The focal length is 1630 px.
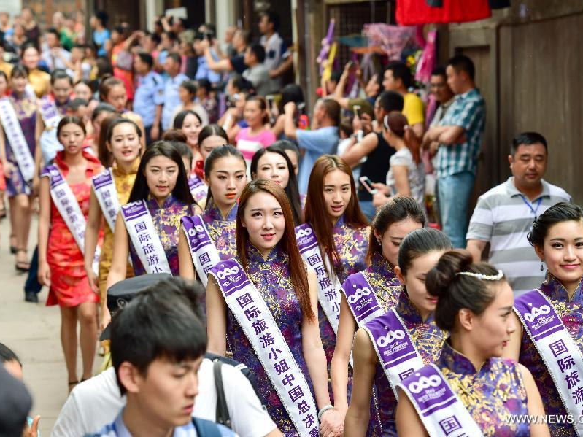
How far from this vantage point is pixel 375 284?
21.1ft

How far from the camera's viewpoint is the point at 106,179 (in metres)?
9.89

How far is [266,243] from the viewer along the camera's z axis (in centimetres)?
690

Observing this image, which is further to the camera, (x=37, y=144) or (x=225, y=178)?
(x=37, y=144)

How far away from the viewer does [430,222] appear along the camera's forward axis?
13.9m

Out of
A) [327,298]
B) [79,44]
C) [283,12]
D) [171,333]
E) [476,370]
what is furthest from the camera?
[79,44]

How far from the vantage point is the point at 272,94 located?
19451 mm

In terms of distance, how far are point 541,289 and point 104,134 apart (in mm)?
5845

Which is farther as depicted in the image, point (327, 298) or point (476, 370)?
point (327, 298)

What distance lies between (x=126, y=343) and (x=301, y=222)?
4.42m

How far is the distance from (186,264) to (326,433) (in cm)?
165

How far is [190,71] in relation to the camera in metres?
22.9

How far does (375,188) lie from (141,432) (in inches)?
337

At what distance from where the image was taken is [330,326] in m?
7.72

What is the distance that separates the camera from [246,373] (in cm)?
497

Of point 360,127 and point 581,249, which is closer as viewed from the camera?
point 581,249

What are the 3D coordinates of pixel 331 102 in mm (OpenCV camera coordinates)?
(342, -990, 13925)

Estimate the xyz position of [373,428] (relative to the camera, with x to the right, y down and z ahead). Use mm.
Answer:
(300, 764, 5932)

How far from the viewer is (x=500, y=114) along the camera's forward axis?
43.3 ft

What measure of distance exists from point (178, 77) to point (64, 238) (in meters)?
10.3

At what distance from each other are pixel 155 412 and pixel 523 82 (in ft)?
29.7

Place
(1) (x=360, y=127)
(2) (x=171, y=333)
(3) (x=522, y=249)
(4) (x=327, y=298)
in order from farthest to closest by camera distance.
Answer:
(1) (x=360, y=127), (3) (x=522, y=249), (4) (x=327, y=298), (2) (x=171, y=333)

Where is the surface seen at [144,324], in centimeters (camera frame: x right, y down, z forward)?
(-35, 25, 387)
